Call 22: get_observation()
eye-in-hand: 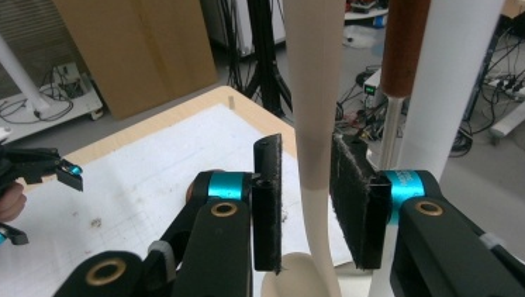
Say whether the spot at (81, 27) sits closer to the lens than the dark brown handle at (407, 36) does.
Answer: No
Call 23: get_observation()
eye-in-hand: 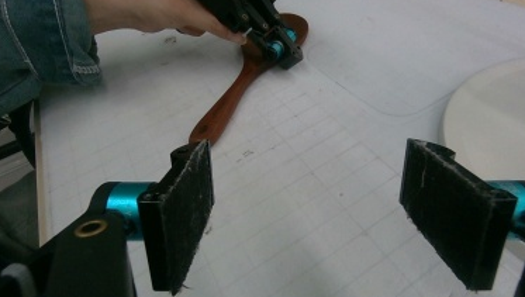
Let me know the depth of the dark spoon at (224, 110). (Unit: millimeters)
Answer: ~283 millimetres
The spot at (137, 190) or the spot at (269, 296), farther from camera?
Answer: The spot at (269, 296)
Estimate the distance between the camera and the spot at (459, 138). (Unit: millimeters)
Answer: ~210 millimetres
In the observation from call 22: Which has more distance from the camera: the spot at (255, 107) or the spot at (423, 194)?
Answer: The spot at (255, 107)
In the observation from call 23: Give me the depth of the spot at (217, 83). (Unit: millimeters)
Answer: ~325 millimetres
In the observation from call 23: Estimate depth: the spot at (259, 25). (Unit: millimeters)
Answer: ~280 millimetres
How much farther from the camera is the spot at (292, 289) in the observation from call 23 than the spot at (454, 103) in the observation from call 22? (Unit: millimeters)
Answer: 77 millimetres
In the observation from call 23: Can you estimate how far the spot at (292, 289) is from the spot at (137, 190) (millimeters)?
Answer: ~132 millimetres
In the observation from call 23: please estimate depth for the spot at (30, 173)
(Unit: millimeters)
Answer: ~405 millimetres
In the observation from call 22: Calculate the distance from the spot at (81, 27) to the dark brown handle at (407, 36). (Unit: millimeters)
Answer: ~1902 millimetres
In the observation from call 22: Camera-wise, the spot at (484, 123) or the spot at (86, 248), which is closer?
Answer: The spot at (86, 248)
